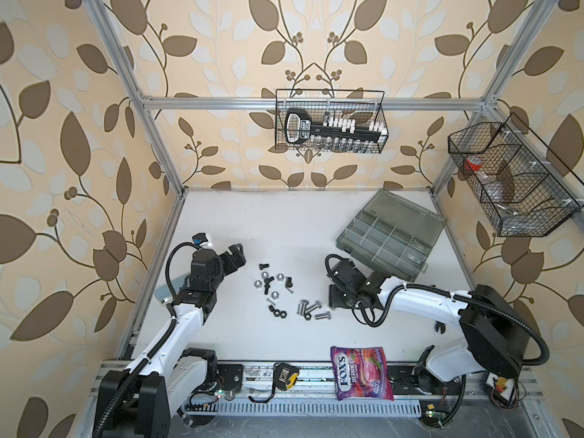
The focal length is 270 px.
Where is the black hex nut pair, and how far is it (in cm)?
(277, 313), 87.5 cm
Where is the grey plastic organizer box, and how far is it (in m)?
(393, 234), 1.059 m
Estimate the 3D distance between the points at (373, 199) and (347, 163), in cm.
19.5
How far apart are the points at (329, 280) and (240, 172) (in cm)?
68.4
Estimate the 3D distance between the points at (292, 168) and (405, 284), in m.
0.743
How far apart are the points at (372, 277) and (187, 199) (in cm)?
89.7
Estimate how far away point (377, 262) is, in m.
0.988
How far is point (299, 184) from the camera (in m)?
1.248
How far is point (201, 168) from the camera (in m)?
1.183
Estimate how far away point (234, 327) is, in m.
1.241
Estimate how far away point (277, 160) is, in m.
1.136
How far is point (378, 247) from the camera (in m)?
0.967
